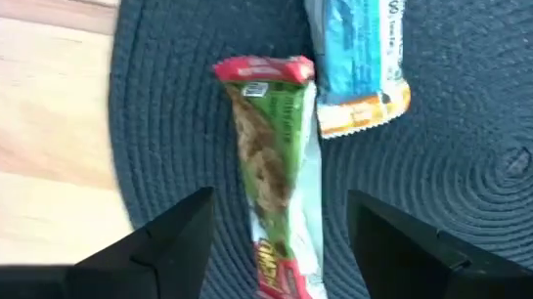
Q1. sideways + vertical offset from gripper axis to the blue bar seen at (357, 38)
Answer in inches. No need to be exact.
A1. right by 1, up by 2

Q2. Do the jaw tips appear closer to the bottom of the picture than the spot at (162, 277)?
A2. no

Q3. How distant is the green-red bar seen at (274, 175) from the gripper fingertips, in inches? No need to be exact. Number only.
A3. 1

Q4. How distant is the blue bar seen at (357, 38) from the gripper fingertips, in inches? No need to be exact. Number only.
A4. 3

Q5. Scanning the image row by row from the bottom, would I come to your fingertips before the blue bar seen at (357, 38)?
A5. yes

